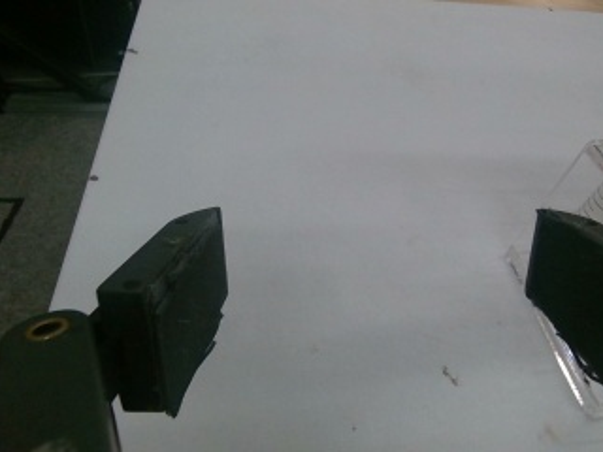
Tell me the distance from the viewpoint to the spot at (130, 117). I'd say 9.7 inches.
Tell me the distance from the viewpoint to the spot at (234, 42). I'd say 12.2 inches.
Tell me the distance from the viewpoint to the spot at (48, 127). I'd say 49.4 inches.
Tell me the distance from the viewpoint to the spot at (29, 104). I'd say 51.6 inches.
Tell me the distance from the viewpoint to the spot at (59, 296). I'd say 6.7 inches.
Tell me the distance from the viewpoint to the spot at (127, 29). I'd say 52.3 inches.
